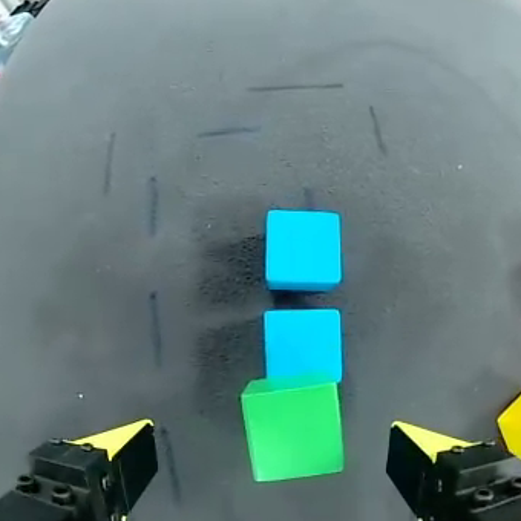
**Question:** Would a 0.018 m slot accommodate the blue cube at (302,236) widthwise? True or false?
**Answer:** false

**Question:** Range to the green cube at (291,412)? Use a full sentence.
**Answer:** The green cube at (291,412) lies at roughly 0.096 m from the camera.

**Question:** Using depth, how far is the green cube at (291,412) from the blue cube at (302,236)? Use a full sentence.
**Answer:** Measured in 3D, the distance from the green cube at (291,412) to the blue cube at (302,236) is 0.069 m.

